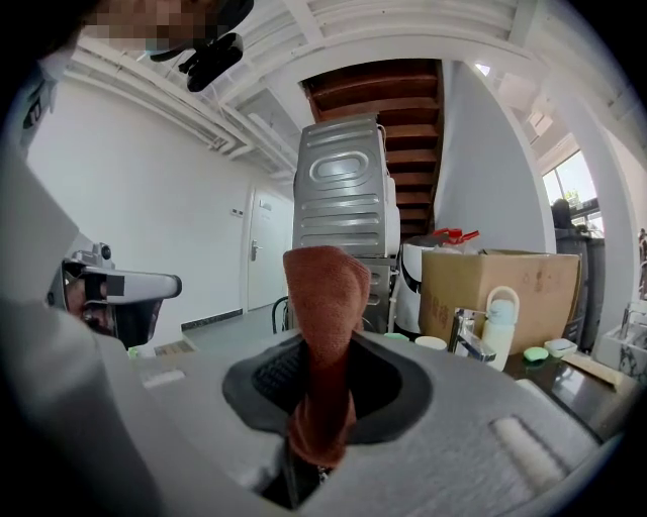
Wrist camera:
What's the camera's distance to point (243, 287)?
6.9 ft
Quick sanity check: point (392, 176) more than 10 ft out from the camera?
nope
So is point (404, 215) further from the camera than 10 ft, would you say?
nope
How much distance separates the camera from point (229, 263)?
6.3 ft
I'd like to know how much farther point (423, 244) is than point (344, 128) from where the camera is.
1.4 ft
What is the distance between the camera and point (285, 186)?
9.7 ft
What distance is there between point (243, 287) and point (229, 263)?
1.4 ft
